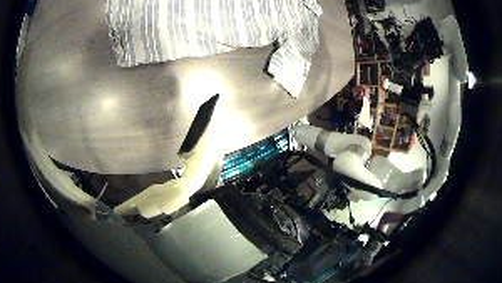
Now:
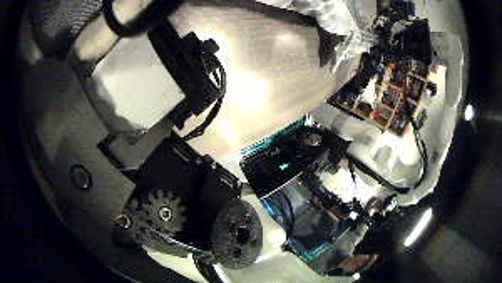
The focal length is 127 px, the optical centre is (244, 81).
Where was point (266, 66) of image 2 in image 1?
[230, 77]
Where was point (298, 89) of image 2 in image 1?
[266, 102]
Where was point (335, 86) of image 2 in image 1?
[311, 103]
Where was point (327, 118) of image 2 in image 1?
[309, 137]
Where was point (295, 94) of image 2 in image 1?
[263, 106]
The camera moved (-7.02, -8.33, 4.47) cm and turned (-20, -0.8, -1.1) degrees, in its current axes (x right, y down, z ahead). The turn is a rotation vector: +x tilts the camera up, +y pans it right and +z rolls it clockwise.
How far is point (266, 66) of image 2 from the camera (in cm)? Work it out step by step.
Same point in image 1: (230, 77)
Lens distortion: small
With the camera's turn undone = (230, 77) rotated by (20, 0.8, 1.1) degrees = (231, 30)
Disparity in y = 30 - 66 = -36 px
Pixels from centre = 30 - 81 = -51 px
Depth = (focal length * move down - pixels from centre * move ahead) / disparity = (127 * (-8.33) - (-51) * 4.47) / (-36) = (-1057.91 - (-227.97)) / (-36) = -829.94 / (-36) = 23.1 cm
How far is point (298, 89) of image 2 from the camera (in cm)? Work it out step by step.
Same point in image 1: (266, 102)
Lens distortion: small
With the camera's turn undone = (266, 102) rotated by (20, 0.8, 1.1) degrees = (268, 58)
Disparity in y = 58 - 89 = -31 px
Pixels from centre = 58 - 81 = -23 px
Depth = (focal length * move down - pixels from centre * move ahead) / disparity = (127 * (-8.33) - (-23) * 4.47) / (-31) = (-1057.91 - (-102.81)) / (-31) = -955.1 / (-31) = 30.8 cm
